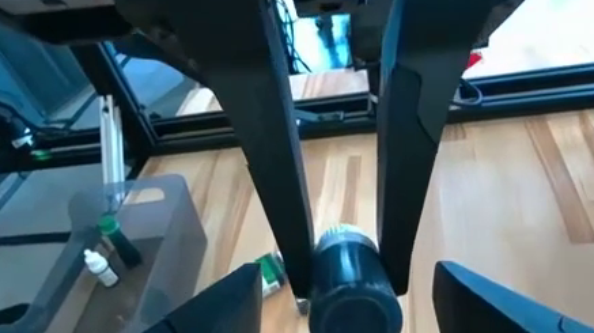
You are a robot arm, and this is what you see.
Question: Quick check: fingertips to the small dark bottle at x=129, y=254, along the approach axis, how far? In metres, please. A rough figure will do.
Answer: Still 0.34 m.

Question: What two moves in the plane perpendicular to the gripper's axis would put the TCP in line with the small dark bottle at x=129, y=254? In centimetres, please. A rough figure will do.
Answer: Go 21 cm to the left and 16 cm down.

